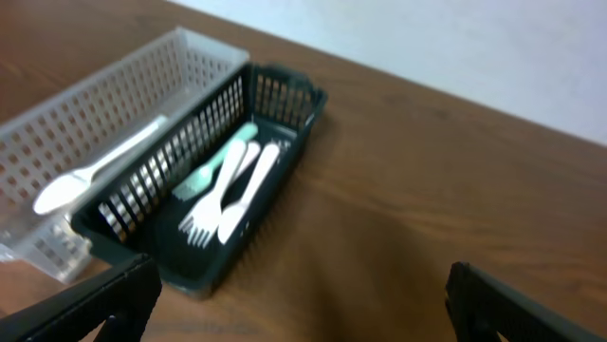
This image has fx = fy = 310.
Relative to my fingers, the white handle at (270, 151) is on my left.
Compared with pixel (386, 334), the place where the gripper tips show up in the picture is higher.
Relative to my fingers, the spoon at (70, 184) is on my left.
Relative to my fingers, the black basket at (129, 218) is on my left.
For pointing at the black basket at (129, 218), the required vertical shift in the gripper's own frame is down.
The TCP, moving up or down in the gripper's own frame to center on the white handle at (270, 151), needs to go 80 millimeters down.
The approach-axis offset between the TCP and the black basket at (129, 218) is 179 millimeters.
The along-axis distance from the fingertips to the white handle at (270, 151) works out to 317 millimeters.
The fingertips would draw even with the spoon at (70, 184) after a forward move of 227 millimeters.
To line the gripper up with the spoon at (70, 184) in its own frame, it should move 257 millimeters left and 85 millimeters down.
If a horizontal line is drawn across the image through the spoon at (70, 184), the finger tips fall below it.
